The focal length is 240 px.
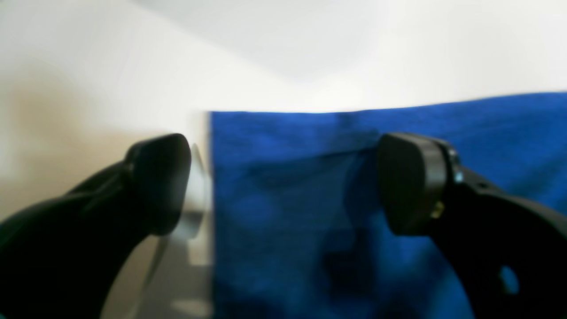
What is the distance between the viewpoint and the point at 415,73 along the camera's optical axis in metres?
0.12

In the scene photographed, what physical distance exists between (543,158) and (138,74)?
0.21 metres

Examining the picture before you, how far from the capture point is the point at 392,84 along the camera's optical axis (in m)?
0.12

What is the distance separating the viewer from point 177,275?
111 millimetres

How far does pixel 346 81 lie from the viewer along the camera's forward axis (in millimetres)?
122

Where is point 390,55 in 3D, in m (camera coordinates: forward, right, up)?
(0.125, 0.053, 0.056)

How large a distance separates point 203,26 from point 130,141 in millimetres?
70

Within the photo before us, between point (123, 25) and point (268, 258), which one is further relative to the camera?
point (123, 25)

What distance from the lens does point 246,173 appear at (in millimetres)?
101

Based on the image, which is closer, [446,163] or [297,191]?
[446,163]

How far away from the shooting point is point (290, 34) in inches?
4.98

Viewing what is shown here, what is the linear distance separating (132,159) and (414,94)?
4.93 inches

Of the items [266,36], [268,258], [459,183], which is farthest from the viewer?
[266,36]

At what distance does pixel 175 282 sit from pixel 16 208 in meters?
0.09

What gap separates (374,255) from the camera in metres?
0.09

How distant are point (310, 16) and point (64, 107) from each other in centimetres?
13.6

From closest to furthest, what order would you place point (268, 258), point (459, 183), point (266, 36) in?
point (459, 183) → point (268, 258) → point (266, 36)

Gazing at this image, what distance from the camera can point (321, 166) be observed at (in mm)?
101

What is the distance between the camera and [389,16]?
0.13m

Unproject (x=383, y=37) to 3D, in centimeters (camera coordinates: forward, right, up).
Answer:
(12.6, 5.0, 6.5)

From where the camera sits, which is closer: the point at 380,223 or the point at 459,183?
the point at 459,183

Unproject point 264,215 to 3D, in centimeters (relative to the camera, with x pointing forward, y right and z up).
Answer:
(9.7, -0.9, -2.1)

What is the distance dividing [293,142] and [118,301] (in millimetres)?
108
